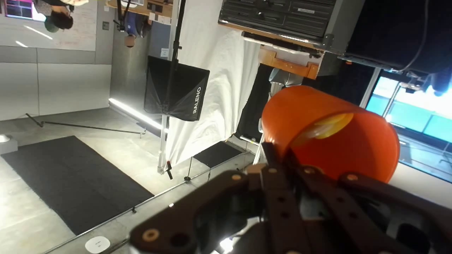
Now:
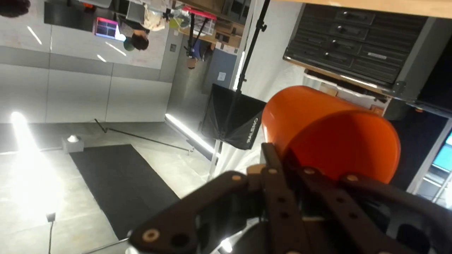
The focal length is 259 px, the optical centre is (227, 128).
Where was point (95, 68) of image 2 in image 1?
[16, 56]
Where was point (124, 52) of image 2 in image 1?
[47, 34]
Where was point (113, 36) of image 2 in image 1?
[30, 17]
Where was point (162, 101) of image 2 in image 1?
[103, 85]
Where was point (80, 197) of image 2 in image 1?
[23, 200]
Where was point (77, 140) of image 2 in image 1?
[8, 140]
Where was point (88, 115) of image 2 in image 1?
[17, 111]
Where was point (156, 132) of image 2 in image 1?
[102, 118]
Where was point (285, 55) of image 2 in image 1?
[220, 19]
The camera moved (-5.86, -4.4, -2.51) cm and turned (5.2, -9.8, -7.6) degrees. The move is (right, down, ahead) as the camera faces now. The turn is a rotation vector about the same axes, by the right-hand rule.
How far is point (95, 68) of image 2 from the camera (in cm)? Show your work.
Match in image 1: (16, 56)
Lens distortion: small
Corrected for the turn = (16, 56) rotated by (-5.2, 9.8, 7.6) degrees = (93, 66)
Parallax in x = 93 - 95 = -2 px, too small to triangulate
Estimated depth ≈ 527.1 cm
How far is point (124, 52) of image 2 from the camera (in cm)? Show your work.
Match in image 1: (47, 34)
Lens distortion: small
Corrected for the turn = (47, 34) rotated by (-5.2, 9.8, 7.6) degrees = (121, 50)
Parallax in x = 121 - 124 = -3 px, too small to triangulate
Estimated depth ≈ 546.1 cm
